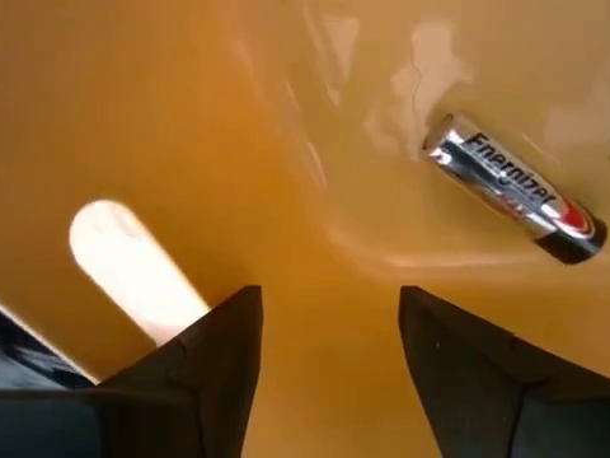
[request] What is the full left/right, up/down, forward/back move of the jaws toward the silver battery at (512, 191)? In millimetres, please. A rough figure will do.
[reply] right: 45 / up: 29 / forward: 9
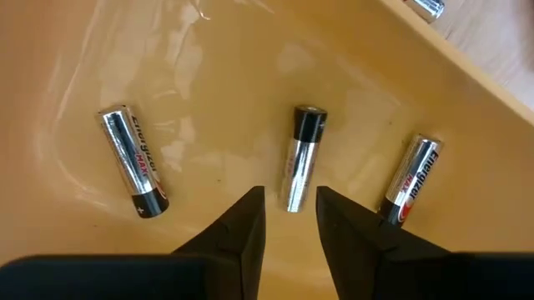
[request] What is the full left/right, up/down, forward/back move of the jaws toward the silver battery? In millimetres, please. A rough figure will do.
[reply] right: 5 / up: 11 / forward: 23
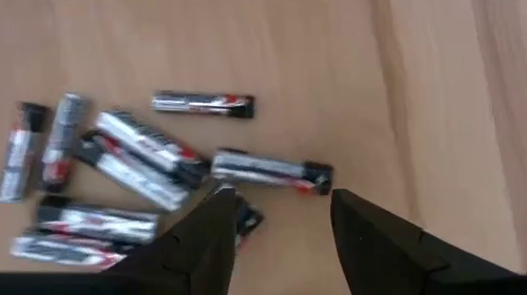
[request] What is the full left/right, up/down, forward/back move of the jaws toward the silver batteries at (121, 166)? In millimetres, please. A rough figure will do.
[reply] left: 66 / up: 0 / forward: 29
